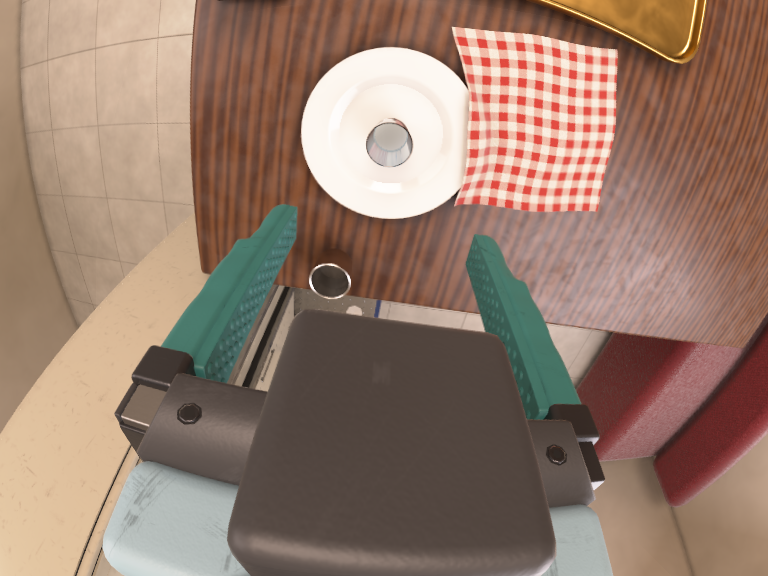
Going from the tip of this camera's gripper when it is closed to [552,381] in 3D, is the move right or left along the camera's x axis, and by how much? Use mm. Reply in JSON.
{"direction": "right", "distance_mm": 45}

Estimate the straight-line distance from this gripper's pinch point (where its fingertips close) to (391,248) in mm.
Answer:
451

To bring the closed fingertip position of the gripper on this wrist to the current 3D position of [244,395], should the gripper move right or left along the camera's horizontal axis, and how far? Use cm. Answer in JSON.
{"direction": "left", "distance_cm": 2.5}

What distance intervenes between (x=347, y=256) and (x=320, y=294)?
0.08 meters

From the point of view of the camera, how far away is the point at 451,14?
1.317ft

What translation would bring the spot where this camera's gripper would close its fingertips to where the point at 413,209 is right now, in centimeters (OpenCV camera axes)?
(4.5, -9.7, 38.9)

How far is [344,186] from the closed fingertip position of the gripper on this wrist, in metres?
0.40

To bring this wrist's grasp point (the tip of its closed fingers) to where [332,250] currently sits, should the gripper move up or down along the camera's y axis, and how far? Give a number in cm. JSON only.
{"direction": "up", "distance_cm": 3.9}

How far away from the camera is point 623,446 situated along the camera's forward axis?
148.3cm

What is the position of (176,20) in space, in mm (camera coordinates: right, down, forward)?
(-760, -980, 939)

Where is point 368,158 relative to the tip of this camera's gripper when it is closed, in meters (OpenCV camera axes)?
(-0.023, -0.169, 0.358)

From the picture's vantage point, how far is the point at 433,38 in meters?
0.42

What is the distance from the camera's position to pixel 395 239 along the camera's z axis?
60.6 centimetres

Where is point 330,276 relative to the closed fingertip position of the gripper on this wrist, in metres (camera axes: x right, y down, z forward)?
(-0.095, 0.004, 0.478)

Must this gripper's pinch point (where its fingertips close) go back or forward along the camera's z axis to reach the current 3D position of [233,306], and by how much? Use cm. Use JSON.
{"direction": "back", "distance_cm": 7.0}

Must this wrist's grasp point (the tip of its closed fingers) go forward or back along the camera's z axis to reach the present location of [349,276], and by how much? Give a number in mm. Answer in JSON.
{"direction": "forward", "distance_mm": 416}

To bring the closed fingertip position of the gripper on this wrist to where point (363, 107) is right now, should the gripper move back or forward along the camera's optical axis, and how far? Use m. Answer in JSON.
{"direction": "forward", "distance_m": 0.314}

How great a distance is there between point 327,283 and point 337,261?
0.217 ft

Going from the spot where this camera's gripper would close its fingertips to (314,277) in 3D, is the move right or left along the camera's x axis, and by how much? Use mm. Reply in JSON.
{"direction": "left", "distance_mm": 116}

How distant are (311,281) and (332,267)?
58 millimetres
